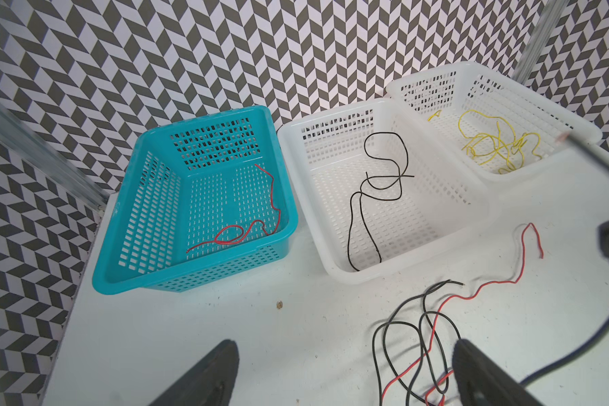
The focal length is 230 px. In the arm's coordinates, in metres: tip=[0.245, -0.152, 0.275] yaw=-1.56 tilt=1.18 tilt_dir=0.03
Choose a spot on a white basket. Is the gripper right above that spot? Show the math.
White basket: pixel (447, 207)
Spot straight below the gripper: (342, 405)
Gap right in the picture ≈ 0.192 m
Gap up in the picture ≈ 0.256 m
Picture right, in the arm's axes = (cos(yaw), sin(yaw)) = (cos(-1.56), sin(-1.56)) = (0.011, -1.000)
Picture up, in the arm's axes = (-sin(yaw), cos(yaw)) = (1.000, 0.011)
Move = gap right × picture right + gap up × picture up = 0.192 × (0.011, -1.000) + 0.256 × (1.000, 0.011) = (0.258, -0.189) m
Target = tip + move = (0.245, -0.152) + (0.258, -0.189) = (0.503, -0.341) m
Length of the move = √(0.258² + (-0.189)²) = 0.320 m
Lined up (within 0.02 m)? 0.320 ≥ 0.02, so no
